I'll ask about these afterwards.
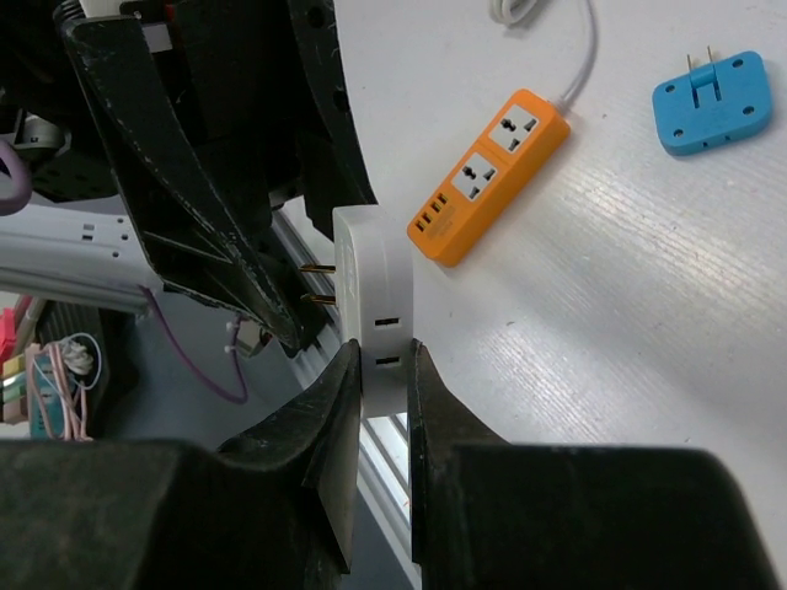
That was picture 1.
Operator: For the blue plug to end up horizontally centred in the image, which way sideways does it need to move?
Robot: left
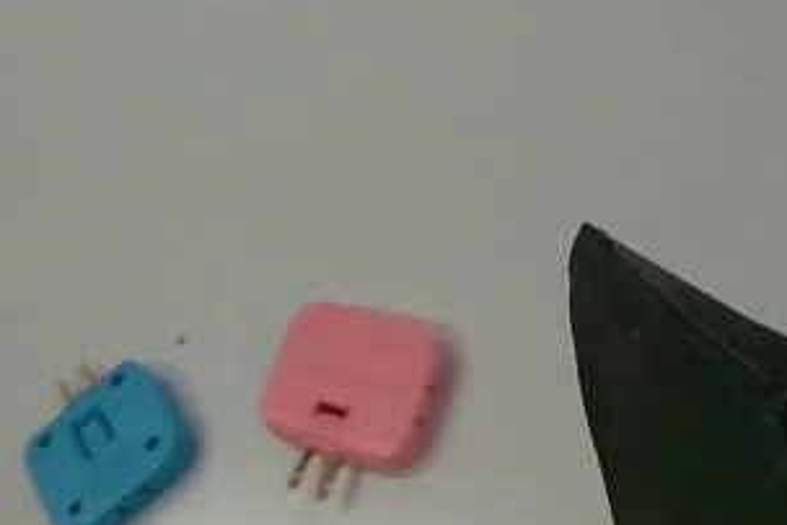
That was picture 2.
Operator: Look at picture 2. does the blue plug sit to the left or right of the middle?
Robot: left
